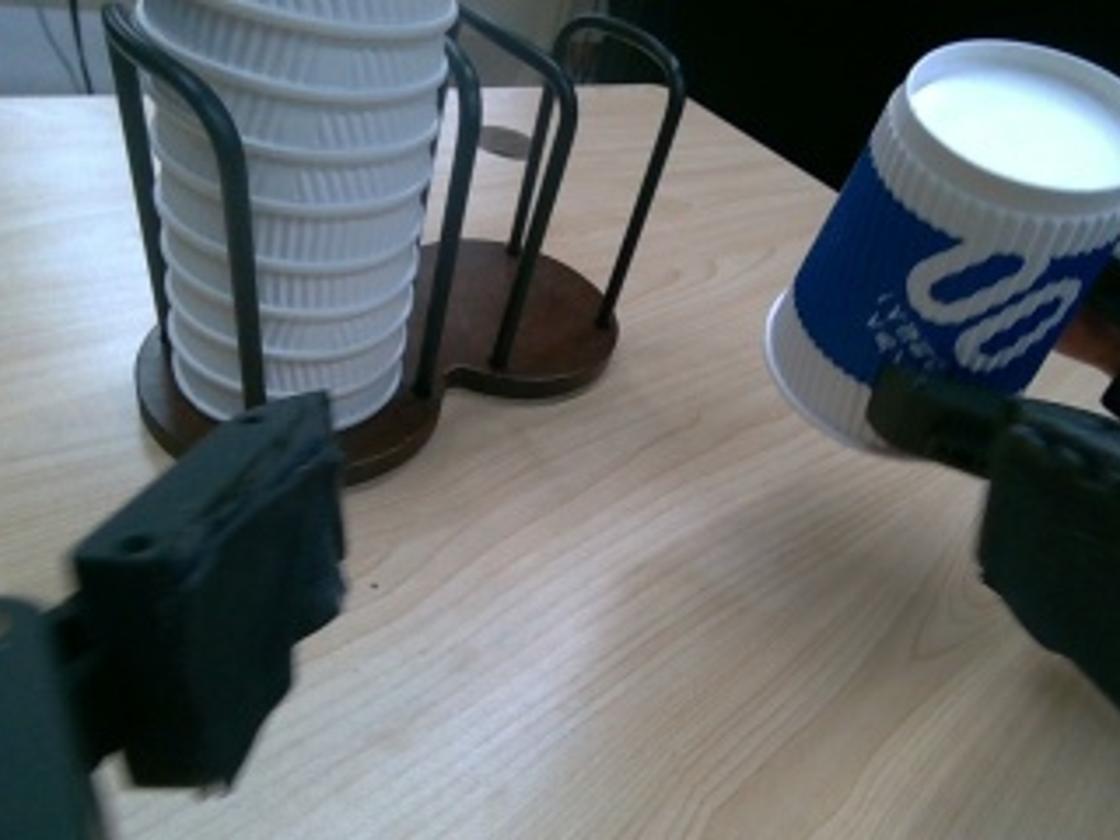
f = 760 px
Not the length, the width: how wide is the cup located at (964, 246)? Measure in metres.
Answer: 0.062 m.
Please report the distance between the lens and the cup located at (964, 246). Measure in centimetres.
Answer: 17.3 cm.
